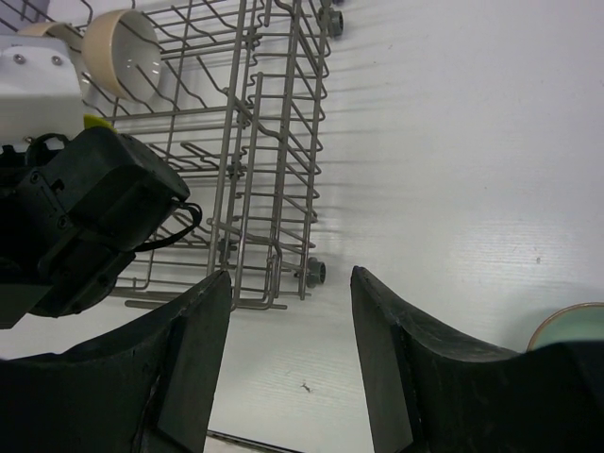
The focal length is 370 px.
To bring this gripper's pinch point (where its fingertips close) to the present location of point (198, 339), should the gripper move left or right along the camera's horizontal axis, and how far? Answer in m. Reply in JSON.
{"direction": "left", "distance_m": 0.024}

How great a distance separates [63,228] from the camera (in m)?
0.204

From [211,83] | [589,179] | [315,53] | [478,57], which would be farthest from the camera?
[211,83]

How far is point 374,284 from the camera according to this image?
12.1cm

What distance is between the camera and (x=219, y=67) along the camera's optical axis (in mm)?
527

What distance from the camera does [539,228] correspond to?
388 millimetres

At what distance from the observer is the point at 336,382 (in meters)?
0.426

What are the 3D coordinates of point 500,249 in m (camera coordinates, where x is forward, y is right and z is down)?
(0.396, 0.210, 0.022)

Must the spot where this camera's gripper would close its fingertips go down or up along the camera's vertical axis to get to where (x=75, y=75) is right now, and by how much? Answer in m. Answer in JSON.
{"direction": "up", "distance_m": 0.127}

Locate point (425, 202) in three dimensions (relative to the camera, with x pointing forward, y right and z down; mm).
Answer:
(428, 139, -31)

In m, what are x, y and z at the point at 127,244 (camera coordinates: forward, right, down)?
(0.236, -0.112, 0.010)

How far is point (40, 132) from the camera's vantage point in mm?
261

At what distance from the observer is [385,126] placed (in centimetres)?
45.7

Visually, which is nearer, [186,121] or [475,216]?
[475,216]

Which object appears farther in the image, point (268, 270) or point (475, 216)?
point (268, 270)

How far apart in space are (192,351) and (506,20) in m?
0.510

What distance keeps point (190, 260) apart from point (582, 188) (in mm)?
462

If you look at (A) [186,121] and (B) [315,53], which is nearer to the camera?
(B) [315,53]

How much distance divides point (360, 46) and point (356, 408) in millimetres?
444

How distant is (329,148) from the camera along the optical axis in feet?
1.557

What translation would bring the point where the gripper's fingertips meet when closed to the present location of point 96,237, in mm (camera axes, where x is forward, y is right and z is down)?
(71, -118, -14)

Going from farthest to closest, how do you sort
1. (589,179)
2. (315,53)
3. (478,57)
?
(315,53) → (478,57) → (589,179)

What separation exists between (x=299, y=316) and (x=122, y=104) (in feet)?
1.374

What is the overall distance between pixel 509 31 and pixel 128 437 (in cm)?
52.6

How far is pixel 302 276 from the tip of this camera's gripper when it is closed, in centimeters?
27.6

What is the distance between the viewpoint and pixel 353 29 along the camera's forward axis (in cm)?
49.2

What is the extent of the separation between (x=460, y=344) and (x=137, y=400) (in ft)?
0.202
